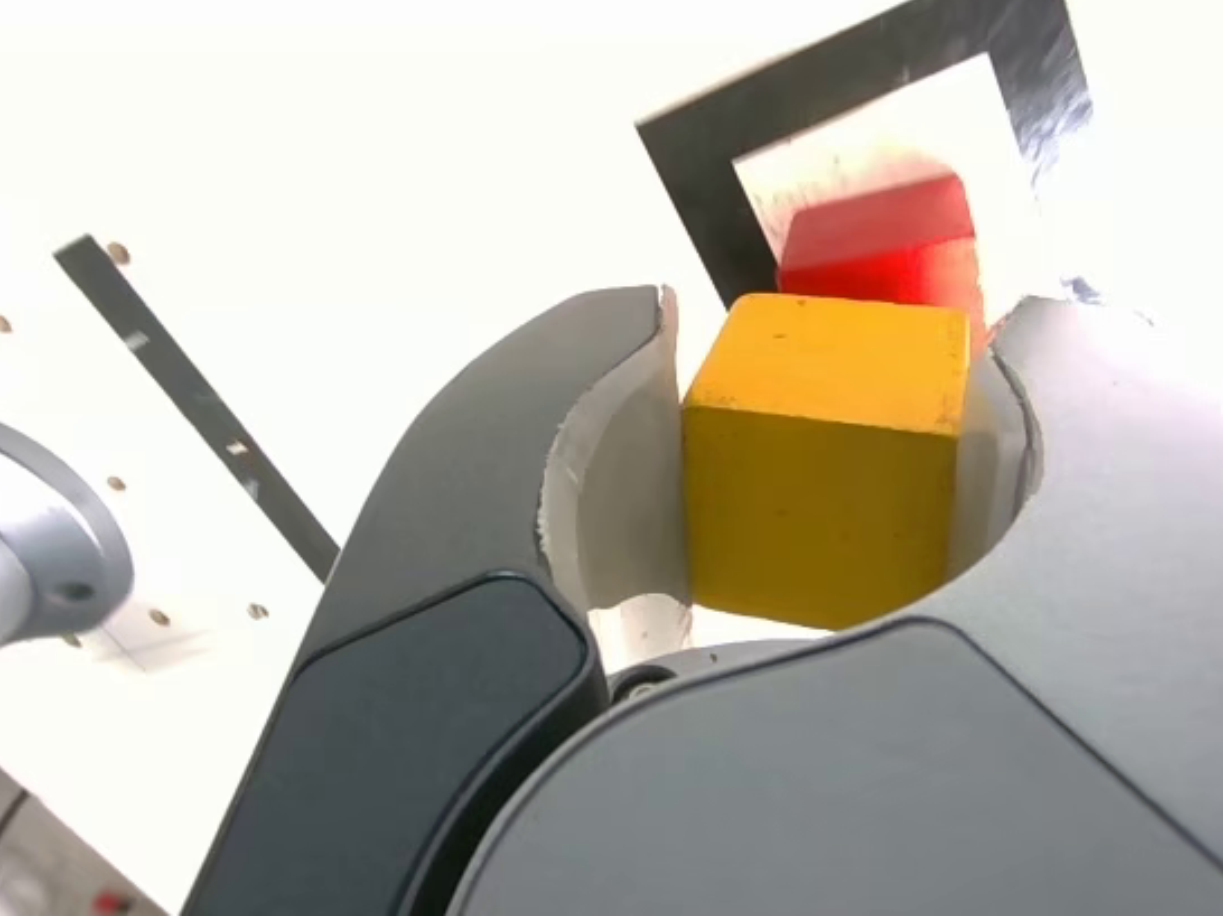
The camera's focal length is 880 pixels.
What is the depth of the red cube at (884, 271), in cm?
17.2
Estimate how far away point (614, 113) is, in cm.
21.2
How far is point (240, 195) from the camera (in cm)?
24.6
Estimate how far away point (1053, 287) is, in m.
0.21
